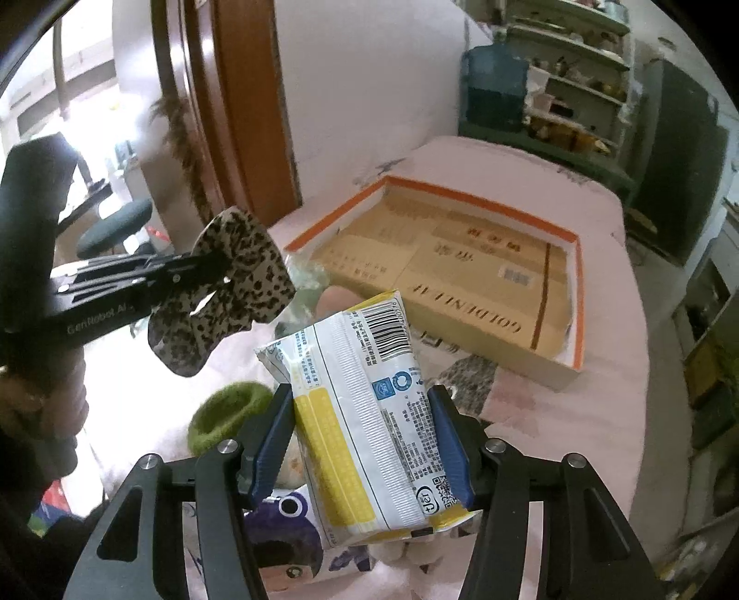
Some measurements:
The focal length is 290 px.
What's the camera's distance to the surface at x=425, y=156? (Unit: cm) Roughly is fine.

56

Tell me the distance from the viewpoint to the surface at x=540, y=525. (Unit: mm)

127

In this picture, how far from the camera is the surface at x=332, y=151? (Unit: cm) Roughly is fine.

43

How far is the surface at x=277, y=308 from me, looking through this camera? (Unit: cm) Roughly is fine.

19

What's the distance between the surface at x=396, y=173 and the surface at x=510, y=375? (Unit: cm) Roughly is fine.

42

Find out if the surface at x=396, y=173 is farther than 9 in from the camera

yes

